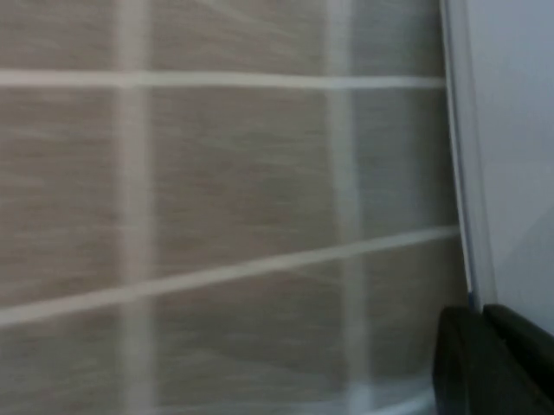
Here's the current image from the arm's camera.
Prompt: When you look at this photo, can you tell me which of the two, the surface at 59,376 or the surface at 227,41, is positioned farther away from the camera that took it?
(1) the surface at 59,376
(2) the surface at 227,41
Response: 2

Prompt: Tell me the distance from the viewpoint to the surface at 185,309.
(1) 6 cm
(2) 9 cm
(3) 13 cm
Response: 3

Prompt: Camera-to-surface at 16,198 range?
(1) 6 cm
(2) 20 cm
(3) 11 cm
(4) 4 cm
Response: 3

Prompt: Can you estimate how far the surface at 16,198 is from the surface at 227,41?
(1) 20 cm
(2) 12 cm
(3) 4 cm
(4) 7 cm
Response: 4

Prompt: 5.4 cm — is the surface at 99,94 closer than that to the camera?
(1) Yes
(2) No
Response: 2

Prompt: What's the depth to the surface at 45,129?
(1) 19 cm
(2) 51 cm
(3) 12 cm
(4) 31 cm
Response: 3

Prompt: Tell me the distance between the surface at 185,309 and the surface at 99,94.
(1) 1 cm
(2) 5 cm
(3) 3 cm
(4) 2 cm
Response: 2

